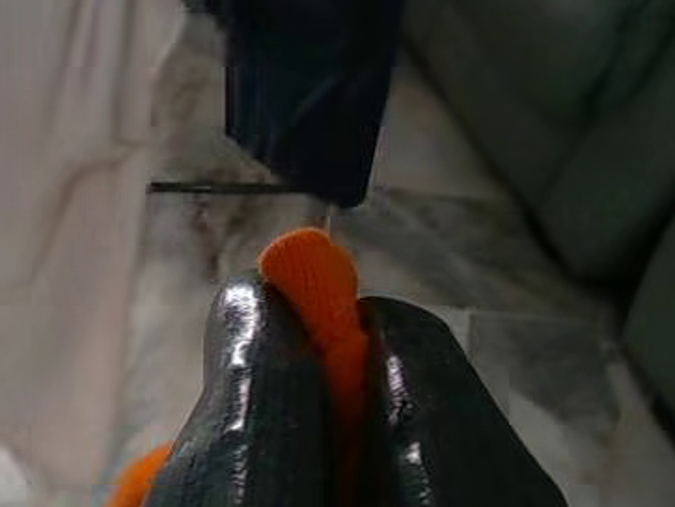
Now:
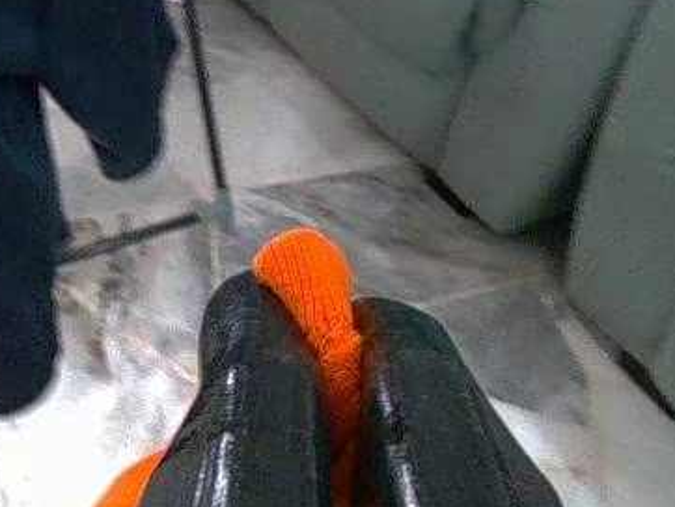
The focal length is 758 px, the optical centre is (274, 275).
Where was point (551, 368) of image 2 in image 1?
[590, 395]
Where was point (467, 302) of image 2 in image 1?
[531, 324]
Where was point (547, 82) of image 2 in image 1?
[649, 146]
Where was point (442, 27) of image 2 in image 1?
[573, 83]
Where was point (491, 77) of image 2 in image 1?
[604, 135]
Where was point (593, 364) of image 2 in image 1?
[629, 403]
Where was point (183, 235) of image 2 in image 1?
[308, 200]
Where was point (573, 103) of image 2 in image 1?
[667, 167]
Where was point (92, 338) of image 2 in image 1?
[211, 254]
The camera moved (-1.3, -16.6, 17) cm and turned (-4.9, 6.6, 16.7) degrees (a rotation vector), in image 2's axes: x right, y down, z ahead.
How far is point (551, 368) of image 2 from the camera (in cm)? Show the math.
Same point in image 1: (590, 395)
Lens distortion: small
Without the rotation = (590, 395) rotated by (4.9, -6.6, -16.7) degrees = (502, 248)
Parallax in y = 248 - 368 = -120 px
Pixels from centre = 248 - 275 = -27 px
Depth = (focal length * move down - pixels from centre * move ahead) / parallax = (758 * (-16.6) - (-27) * 17) / (-120) = (-12582.8 - (-459)) / (-120) = -12123.8 / (-120) = 101.0 cm
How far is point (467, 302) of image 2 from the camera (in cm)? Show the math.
Same point in image 1: (531, 324)
Lens distortion: small
Without the rotation = (531, 324) rotated by (4.9, -6.6, -16.7) degrees = (432, 198)
Parallax in y = 198 - 302 = -104 px
Pixels from centre = 198 - 275 = -77 px
Depth = (focal length * move down - pixels from centre * move ahead) / parallax = (758 * (-16.6) - (-77) * 17) / (-104) = (-12582.8 - (-1309)) / (-104) = -11273.8 / (-104) = 108.4 cm
